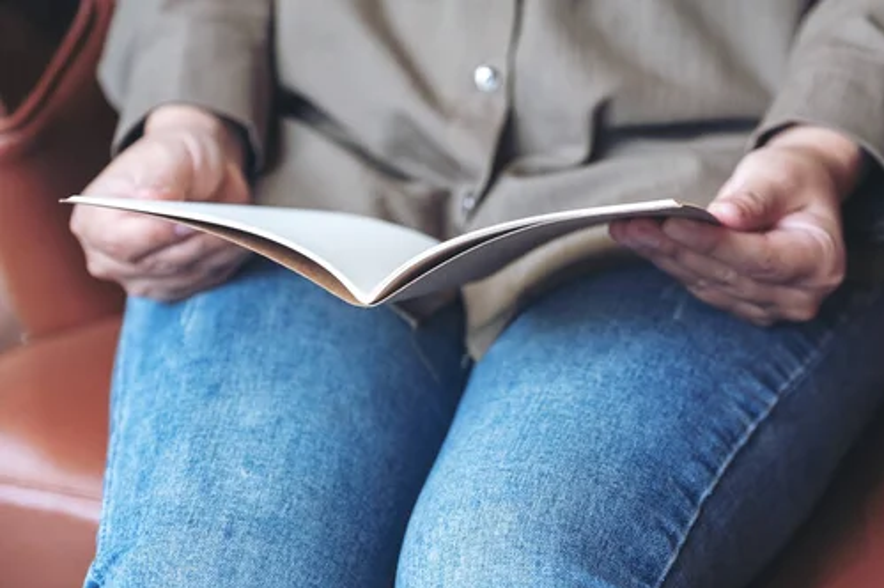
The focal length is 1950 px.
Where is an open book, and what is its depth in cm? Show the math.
Pixel: (385, 245)
Edges: (71, 202), (714, 218)
Apparent span = √((714 − 71)² + (218 − 202)²) = 643 px
Real span ≈ 33.2 cm
Distance = focal length × real span ÷ apparent span = 1950 × 33.2 ÷ 643 = 100.7 cm
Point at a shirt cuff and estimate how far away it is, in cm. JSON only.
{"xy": [872, 128], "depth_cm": 112.0}
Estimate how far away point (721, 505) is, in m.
1.046
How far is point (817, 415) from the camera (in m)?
1.115
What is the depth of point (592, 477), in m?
1.016
